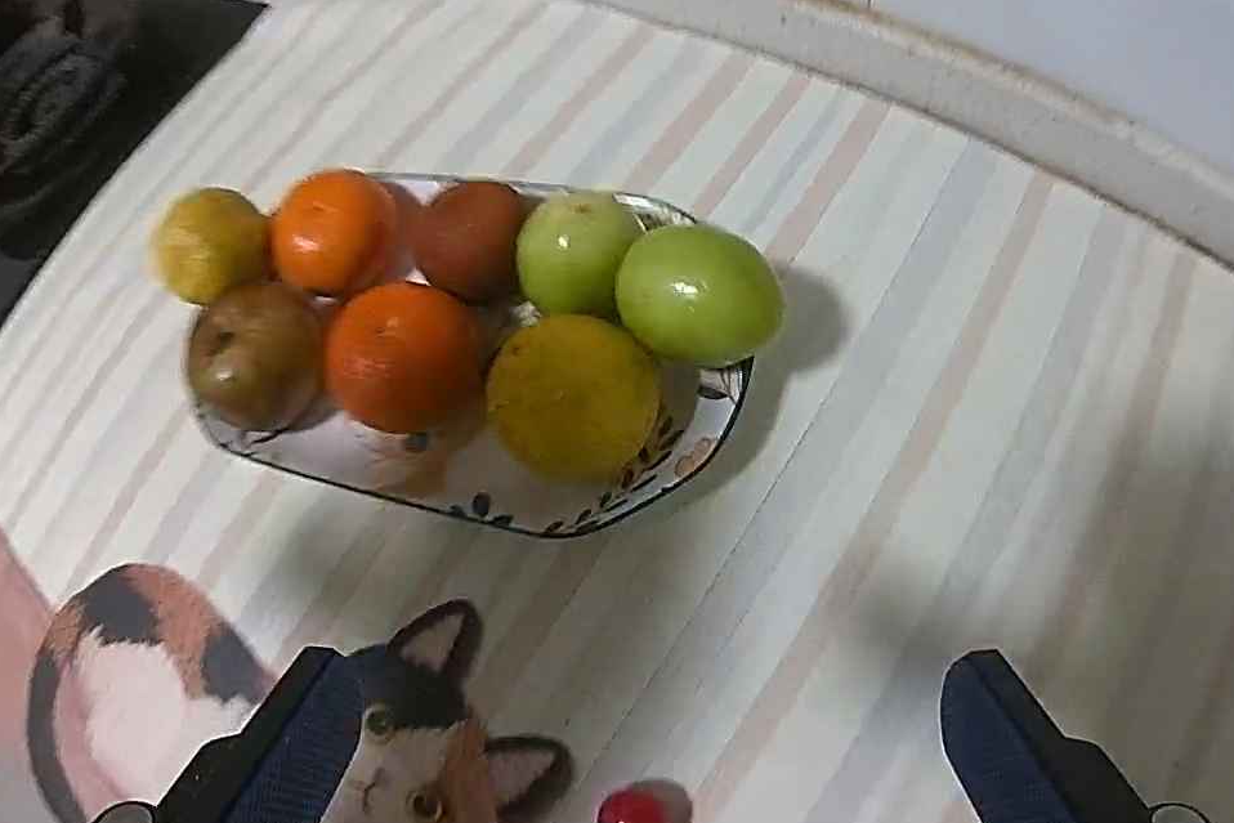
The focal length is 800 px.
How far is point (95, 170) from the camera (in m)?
0.46
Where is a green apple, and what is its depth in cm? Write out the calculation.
Position in the image: (700, 294)
Edges: (618, 275), (782, 316)
Size in pixels = √((782 - 618)² + (316 - 275)²) = 169 px
Actual size ≈ 6.0 cm
Distance from the camera = focal length × actual size / size in pixels = 800 × 6.0 / 169 = 28.4 cm
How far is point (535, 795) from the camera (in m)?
0.28
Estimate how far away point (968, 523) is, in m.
0.29
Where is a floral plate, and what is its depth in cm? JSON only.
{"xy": [456, 468], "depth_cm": 31.9}
